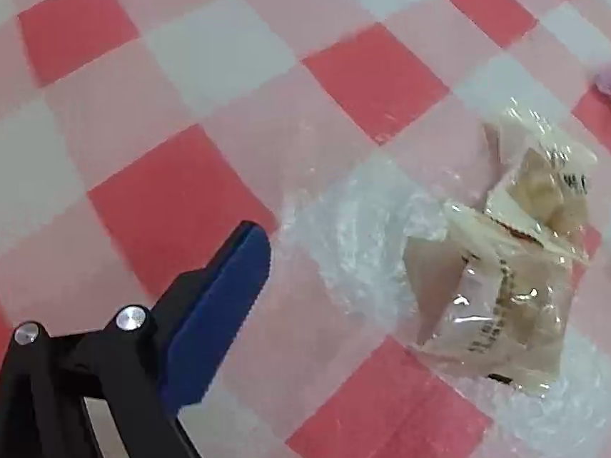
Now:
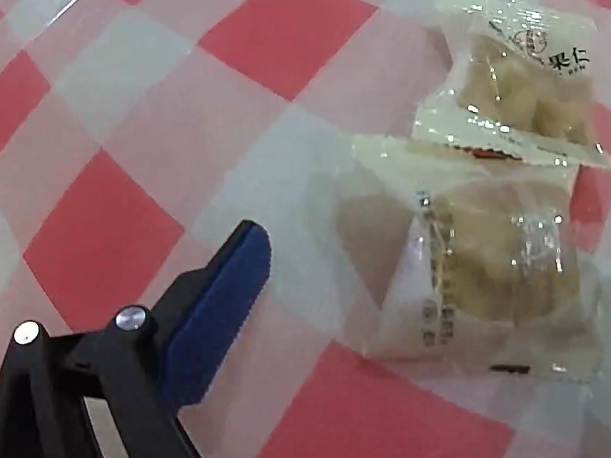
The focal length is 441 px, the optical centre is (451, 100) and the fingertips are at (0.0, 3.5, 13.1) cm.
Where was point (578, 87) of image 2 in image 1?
[579, 204]
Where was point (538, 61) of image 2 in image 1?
[561, 180]
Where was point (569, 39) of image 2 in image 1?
[579, 166]
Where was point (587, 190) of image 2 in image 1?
[576, 274]
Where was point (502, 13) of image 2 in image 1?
[544, 133]
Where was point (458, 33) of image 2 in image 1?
[516, 141]
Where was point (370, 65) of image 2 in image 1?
[441, 138]
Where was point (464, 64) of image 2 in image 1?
[518, 166]
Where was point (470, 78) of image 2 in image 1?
[519, 178]
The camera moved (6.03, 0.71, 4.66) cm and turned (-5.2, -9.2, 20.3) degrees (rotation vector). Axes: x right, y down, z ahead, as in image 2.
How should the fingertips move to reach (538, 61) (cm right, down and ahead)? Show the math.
Same point in image 1: (561, 180)
Lens distortion: small
With the camera's turn undone = (561, 180) rotated by (5.2, 9.2, -20.3) degrees = (653, 86)
Disparity in x = 653 - 538 = 115 px
Pixels from centre = 653 - 451 = 202 px
Depth = (focal length * move right - pixels from centre * move ahead) / disparity = (441 * 6.03 - 202 * 4.66) / 115 = (2659.23 - 941.32) / 115 = 1717.91 / 115 = 14.9 cm
Right of the camera = (x - centre x) * depth / focal length = (538 - 451) * 14.9 / 441 = 2.9 cm
Down from the camera = (y - centre y) * depth / focal length = (61 - 100) * 14.9 / 441 = -1.3 cm
From the fingertips = (right, down, depth) - fingertips = (2.9, -1.3, 14.9) - (0.0, 3.5, 13.1) = (2.9, -4.8, 1.8) cm
Between the fingers? no
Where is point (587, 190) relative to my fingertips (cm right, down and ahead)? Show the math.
Same point in image 1: (576, 274)
Lens distortion: too large to triangulate
Depth by eye: about 13.6 cm
Right of the camera: about 4.4 cm
Down from the camera: about 2.9 cm
From the fingertips = (right, down, depth) - fingertips = (4.4, 2.9, 13.6) - (0.0, 3.5, 13.1) = (4.4, -0.6, 0.5) cm
Between the fingers? maybe
